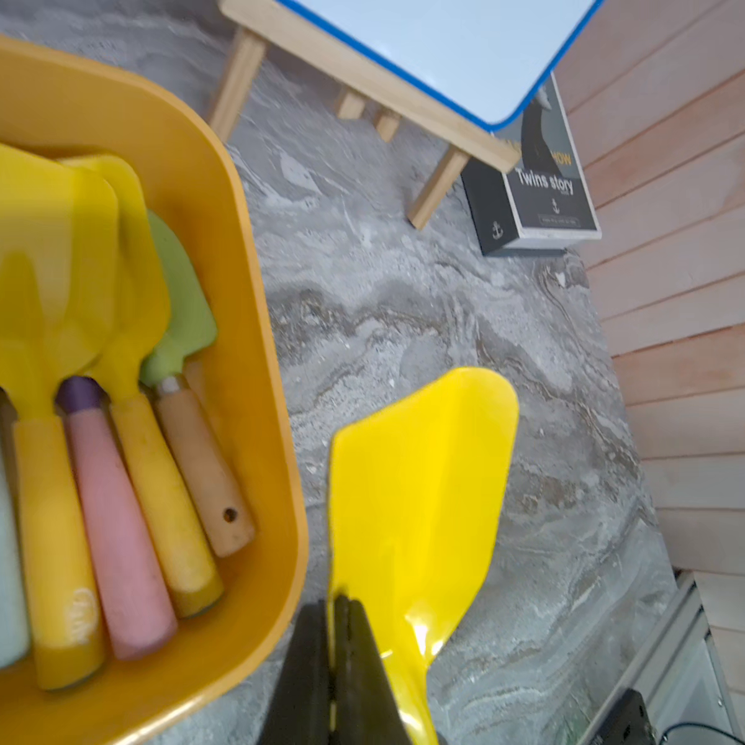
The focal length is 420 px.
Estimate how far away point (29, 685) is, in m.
0.165
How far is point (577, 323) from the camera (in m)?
0.497
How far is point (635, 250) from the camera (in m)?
0.535
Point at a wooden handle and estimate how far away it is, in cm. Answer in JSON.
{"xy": [202, 464], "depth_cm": 20.5}
